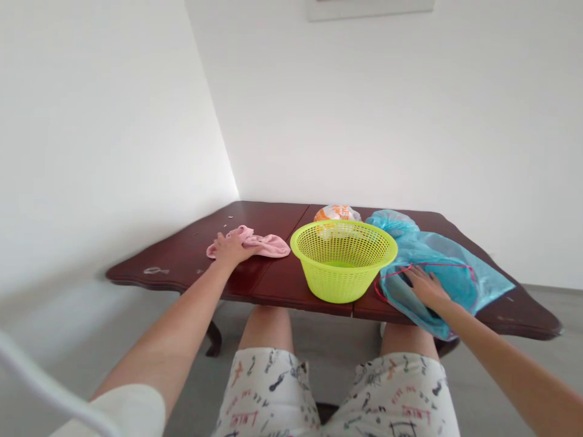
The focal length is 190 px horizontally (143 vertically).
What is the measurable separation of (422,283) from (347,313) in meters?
0.246

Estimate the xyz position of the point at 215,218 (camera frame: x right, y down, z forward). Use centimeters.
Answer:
(-41.6, 0.2, 114.9)

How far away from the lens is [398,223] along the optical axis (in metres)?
0.725

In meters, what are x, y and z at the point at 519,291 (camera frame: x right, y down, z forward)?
(0.693, 0.299, 0.475)

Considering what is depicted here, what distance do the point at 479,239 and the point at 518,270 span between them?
372mm

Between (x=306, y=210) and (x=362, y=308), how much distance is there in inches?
32.72

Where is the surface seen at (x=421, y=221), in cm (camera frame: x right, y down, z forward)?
(74.4, 2.5, 97.4)

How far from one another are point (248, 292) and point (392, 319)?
16.93 inches

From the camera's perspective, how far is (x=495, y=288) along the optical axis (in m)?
0.471

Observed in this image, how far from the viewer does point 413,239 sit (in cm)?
62.4

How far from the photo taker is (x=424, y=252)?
532mm

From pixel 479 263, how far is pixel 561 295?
135.9 cm

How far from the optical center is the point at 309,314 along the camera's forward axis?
1.258 m

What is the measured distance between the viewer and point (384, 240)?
45.2 centimetres

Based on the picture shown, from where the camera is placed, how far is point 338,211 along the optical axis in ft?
2.652

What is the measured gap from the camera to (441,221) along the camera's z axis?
37.46 inches

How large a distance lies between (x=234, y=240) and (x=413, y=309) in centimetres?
59.0

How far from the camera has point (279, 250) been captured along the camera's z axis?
0.729m
